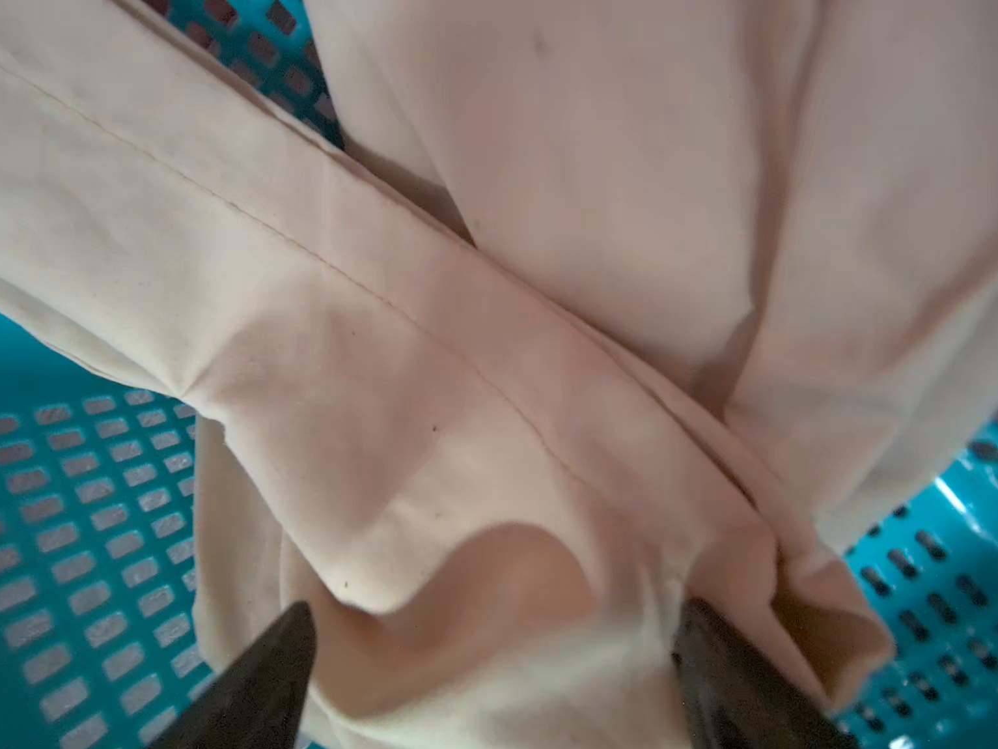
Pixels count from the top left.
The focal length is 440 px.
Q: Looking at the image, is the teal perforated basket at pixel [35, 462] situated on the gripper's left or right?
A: Left.
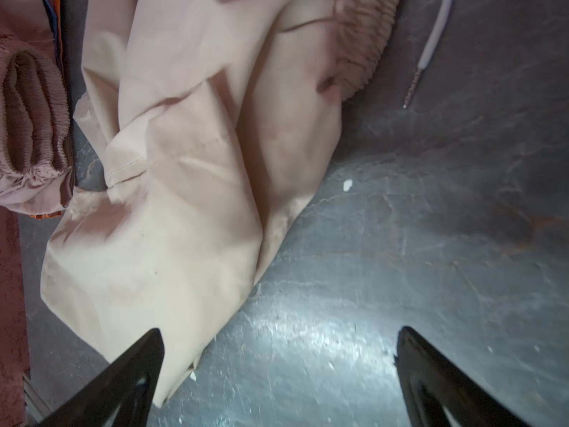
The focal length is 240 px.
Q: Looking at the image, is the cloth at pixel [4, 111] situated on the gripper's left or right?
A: Left.
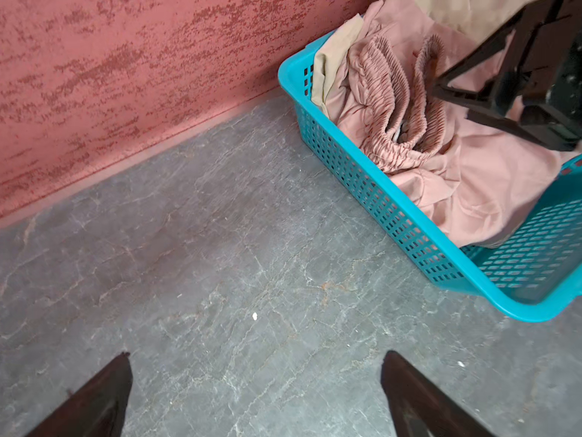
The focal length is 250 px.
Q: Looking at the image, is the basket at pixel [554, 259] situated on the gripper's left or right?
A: Right.
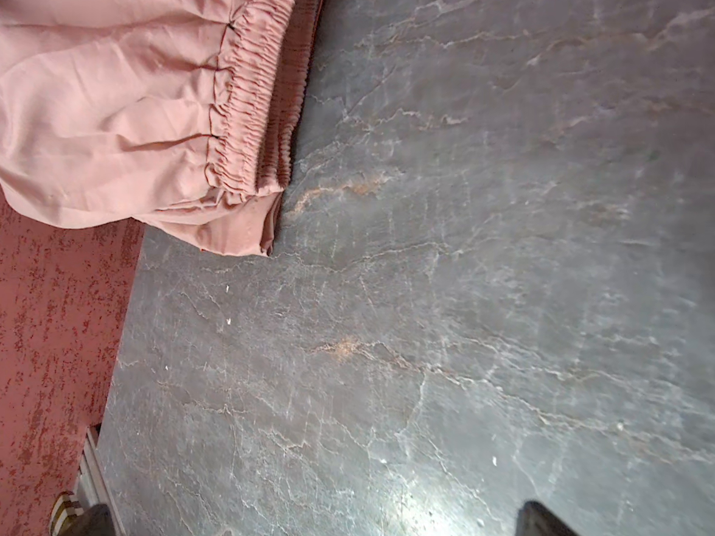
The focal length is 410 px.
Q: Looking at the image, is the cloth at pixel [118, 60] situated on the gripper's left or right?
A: Left.
